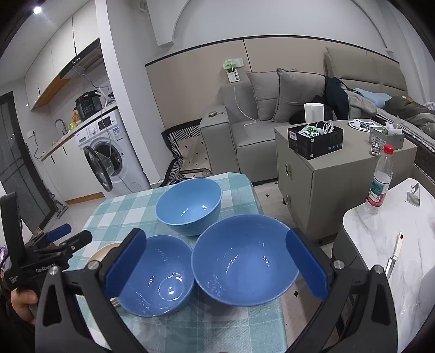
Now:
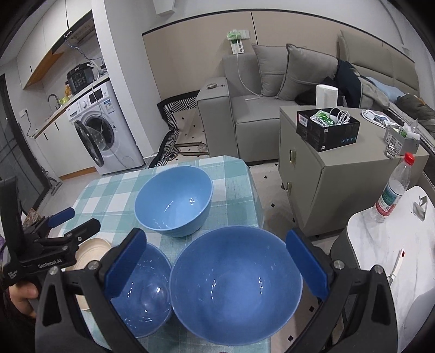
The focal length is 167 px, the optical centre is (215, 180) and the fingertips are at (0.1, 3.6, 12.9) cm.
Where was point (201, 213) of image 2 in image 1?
[211, 211]
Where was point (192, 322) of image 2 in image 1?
[213, 290]
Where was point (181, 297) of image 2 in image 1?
[201, 274]
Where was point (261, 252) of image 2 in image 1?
[265, 234]
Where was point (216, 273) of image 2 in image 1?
[229, 254]
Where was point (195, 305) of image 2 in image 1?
[214, 278]
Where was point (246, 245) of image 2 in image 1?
[252, 230]
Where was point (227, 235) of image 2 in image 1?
[235, 222]
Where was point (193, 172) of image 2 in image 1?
[203, 182]
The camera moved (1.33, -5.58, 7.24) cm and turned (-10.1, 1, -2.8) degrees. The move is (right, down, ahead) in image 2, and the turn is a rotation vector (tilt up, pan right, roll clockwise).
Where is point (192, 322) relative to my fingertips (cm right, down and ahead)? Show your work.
Same point in image 1: (213, 290)
Lens distortion: too large to triangulate
Depth ~ 14.9 cm
Right of the camera ~ -3.0 cm
Down from the camera ~ 17.6 cm
Offset = (right, down, depth) - fingertips = (-3.0, 17.6, 14.9) - (0.1, 3.6, 12.9) = (-3.1, 14.0, 2.0) cm
Between the fingers? no
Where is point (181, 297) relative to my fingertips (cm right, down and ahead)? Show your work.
Same point in image 1: (201, 274)
Lens distortion: too large to triangulate
Depth ~ 18.0 cm
Right of the camera ~ -4.6 cm
Down from the camera ~ 15.6 cm
Offset = (right, down, depth) - fingertips = (-4.6, 15.6, 18.0) - (0.1, 3.6, 12.9) = (-4.7, 12.0, 5.1) cm
Between the fingers? no
